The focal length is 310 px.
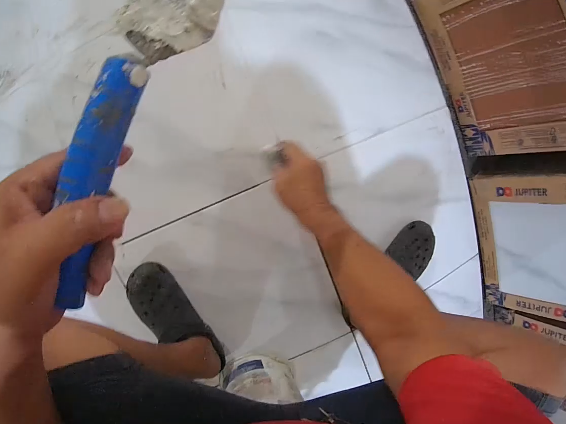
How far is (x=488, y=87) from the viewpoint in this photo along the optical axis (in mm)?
521

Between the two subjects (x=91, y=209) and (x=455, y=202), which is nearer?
(x=91, y=209)

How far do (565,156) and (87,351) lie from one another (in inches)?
33.30

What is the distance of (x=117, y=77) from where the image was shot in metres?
0.142

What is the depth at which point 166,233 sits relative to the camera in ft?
1.879

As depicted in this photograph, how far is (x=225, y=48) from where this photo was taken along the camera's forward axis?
51.8 cm

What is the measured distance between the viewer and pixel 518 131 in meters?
0.509

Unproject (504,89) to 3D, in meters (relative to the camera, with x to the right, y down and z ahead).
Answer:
(0.462, -0.244, 0.493)

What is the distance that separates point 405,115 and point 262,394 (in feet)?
2.031

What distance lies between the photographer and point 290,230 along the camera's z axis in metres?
0.624

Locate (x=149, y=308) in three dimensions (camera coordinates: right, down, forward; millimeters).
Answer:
(-255, 190, 545)

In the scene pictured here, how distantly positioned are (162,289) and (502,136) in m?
0.771

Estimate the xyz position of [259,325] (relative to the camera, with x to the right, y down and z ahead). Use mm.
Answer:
(-49, 244, 642)

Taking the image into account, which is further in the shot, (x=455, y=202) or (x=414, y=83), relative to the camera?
(x=455, y=202)

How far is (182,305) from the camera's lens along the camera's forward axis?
570mm

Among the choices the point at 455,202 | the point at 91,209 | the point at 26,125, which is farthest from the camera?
the point at 455,202

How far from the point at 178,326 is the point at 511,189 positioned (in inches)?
30.13

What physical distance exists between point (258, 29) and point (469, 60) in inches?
17.80

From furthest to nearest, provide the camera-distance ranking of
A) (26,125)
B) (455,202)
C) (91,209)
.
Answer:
(455,202)
(26,125)
(91,209)

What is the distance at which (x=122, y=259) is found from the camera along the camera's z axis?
0.560 meters

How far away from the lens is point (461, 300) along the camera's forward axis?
742mm

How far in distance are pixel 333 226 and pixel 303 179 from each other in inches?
3.47
